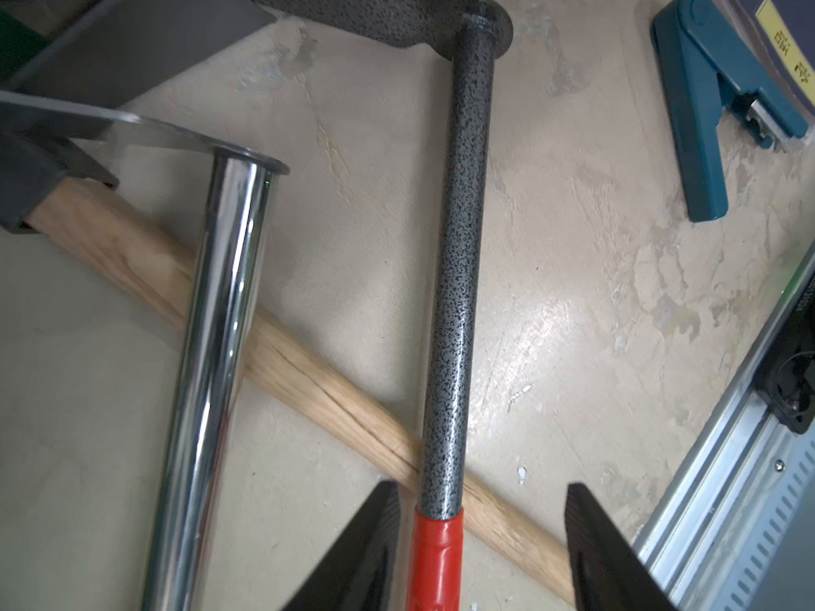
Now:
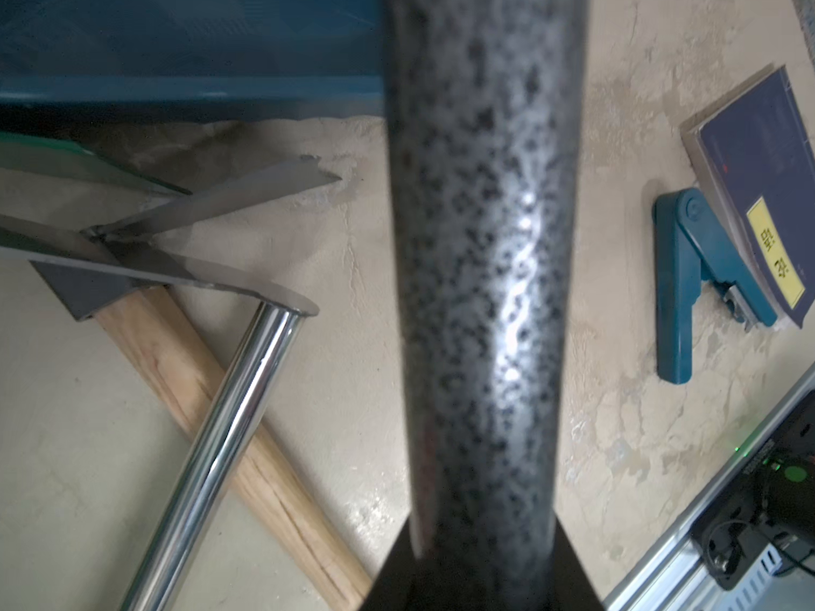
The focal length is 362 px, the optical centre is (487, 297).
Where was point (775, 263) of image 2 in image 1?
[795, 67]
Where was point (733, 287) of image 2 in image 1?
[755, 101]
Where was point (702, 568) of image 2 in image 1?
[772, 417]
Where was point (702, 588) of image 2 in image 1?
[775, 436]
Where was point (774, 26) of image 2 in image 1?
out of view
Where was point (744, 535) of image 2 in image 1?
[810, 371]
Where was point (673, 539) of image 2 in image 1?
[738, 392]
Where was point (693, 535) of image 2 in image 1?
[756, 385]
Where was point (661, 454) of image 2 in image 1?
[709, 305]
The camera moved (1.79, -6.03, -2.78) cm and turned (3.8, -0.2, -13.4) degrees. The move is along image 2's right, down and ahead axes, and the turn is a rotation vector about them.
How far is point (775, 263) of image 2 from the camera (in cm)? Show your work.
Match in image 1: (795, 67)
Lens distortion: small, but non-square pixels can throw off triangulation
Depth by eye ≈ 31.9 cm
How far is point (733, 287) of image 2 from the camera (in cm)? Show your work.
Match in image 1: (755, 101)
Lens distortion: small, but non-square pixels can throw off triangulation
Depth by eye ≈ 30.1 cm
